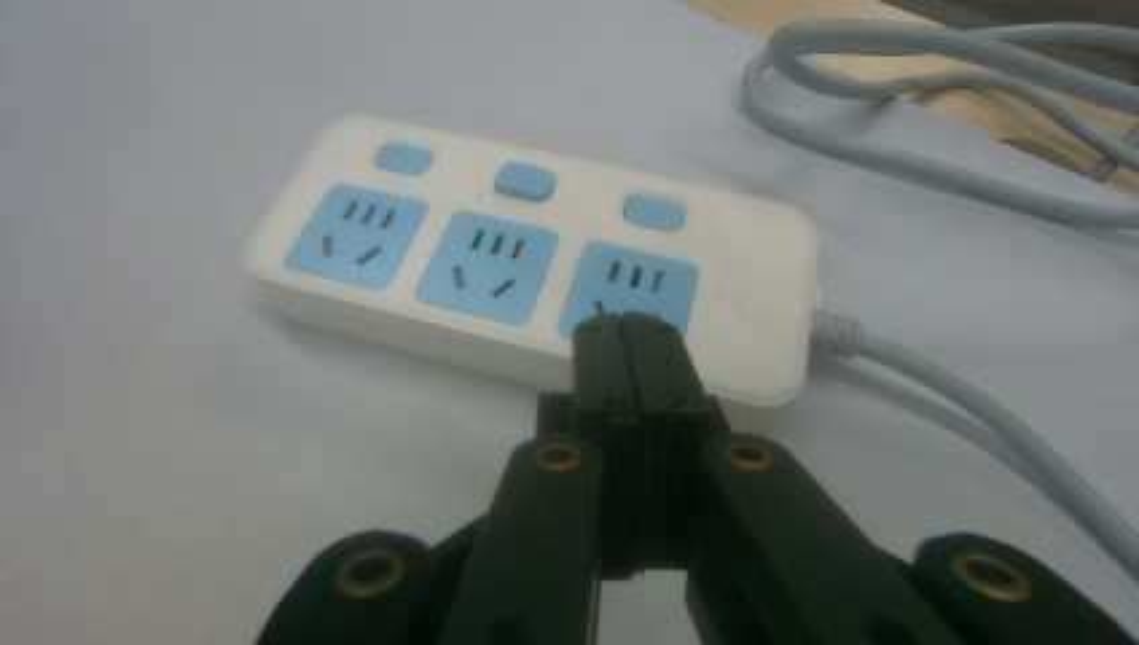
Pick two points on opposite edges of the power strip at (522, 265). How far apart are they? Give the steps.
Physical span ≈ 16.5 cm
Edges: (269, 212), (808, 325)
Span in pixels = √((808 - 269)² + (325 - 212)²) = 551 px
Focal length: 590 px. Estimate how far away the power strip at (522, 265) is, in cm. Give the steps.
Depth = focal length × physical span / span in pixels = 590 × 16.5 / 551 = 17.7 cm
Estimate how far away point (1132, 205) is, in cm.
21.6
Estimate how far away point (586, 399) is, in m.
0.085
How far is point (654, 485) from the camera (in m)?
0.081
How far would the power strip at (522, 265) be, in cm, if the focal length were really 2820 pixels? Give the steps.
Depth = focal length × physical span / span in pixels = 2820 × 16.5 / 551 = 84.4 cm
